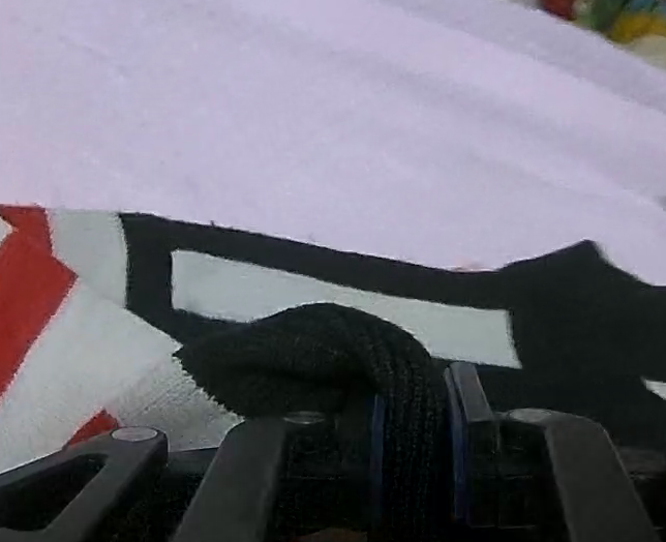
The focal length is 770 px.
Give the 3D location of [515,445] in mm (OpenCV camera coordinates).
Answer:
(25, 24, 102)

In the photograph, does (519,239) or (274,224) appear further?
(519,239)

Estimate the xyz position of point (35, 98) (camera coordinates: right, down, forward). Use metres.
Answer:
(-0.103, -0.056, 0.246)

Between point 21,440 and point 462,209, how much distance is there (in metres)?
0.178

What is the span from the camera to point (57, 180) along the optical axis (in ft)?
0.756

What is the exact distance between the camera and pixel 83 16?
0.906 feet

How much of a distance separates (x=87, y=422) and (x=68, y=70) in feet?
0.481

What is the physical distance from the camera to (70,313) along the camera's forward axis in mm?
174

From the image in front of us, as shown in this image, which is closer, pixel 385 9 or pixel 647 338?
pixel 647 338

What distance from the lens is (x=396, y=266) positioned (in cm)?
24.9

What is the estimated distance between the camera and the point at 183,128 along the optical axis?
0.853 feet

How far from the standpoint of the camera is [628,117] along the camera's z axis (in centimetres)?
35.7

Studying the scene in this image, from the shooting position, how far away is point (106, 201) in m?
0.232

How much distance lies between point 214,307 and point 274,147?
0.079 m

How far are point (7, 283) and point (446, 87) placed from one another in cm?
21.1

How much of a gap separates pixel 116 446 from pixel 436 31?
29.3cm

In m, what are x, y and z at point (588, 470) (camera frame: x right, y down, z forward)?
(0.030, 0.024, 0.087)

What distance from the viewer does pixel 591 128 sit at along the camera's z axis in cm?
34.0

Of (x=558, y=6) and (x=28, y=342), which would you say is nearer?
(x=28, y=342)

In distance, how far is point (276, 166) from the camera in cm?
26.3

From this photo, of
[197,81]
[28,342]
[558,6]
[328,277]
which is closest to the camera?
[28,342]

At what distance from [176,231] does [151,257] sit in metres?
0.013

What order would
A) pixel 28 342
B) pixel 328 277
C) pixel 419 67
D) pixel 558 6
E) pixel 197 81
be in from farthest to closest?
1. pixel 558 6
2. pixel 419 67
3. pixel 197 81
4. pixel 328 277
5. pixel 28 342
